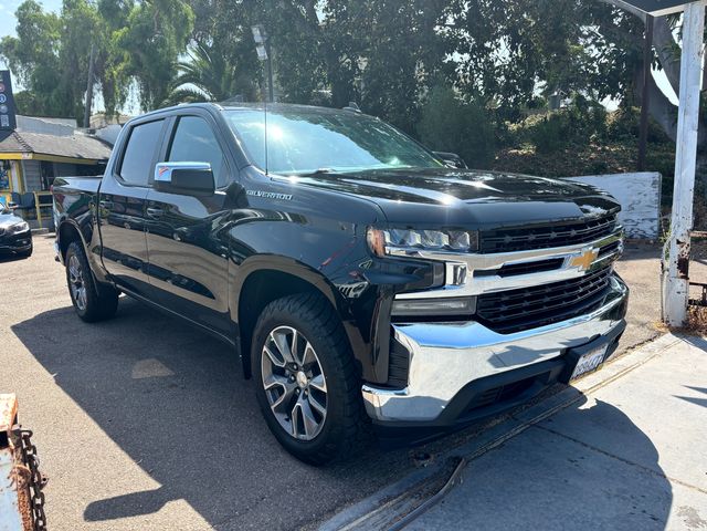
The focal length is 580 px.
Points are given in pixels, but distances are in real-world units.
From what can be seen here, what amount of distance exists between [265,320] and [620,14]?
1567 cm

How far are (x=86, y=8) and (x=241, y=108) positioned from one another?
42.1 metres

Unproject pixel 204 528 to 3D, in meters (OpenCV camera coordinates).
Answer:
(-0.65, 1.15, 2.56)

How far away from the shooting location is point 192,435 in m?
3.44

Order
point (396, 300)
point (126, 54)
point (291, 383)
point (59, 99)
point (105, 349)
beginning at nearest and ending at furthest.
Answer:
1. point (396, 300)
2. point (291, 383)
3. point (105, 349)
4. point (126, 54)
5. point (59, 99)

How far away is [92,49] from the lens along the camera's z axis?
37.8 metres

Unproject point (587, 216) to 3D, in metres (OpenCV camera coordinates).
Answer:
(1.18, -0.25, 2.95)

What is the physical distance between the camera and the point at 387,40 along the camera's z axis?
17141mm

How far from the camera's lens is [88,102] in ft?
123

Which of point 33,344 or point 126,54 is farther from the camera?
point 126,54

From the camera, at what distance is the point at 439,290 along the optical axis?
2467mm

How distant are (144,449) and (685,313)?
4625mm

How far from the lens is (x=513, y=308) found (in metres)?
2.66

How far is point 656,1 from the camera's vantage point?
16.3 ft

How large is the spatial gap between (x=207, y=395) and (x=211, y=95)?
22.8 meters

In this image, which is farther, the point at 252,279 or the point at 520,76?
the point at 520,76

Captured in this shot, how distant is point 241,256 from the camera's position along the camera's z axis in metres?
3.24

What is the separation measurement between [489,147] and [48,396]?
13153 millimetres

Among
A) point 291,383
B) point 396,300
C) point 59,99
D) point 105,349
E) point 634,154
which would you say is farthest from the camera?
point 59,99

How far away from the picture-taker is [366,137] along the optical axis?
4.19m

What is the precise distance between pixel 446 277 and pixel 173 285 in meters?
2.25

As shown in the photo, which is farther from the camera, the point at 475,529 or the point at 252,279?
the point at 252,279

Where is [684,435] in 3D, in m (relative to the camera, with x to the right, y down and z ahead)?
(1.89, 0.97, 3.34)
